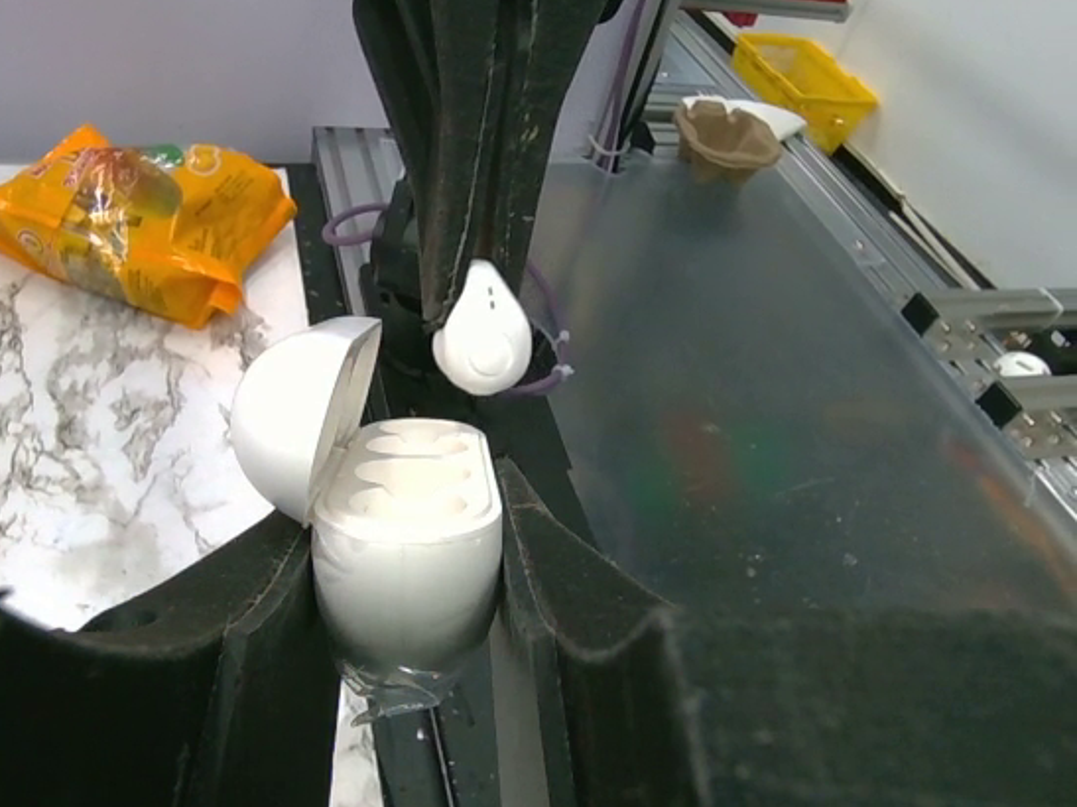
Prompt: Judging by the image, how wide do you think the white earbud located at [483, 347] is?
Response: 1.5 cm

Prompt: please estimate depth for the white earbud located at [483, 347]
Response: 13.0 cm

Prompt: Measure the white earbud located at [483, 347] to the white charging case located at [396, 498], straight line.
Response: 3.8 cm

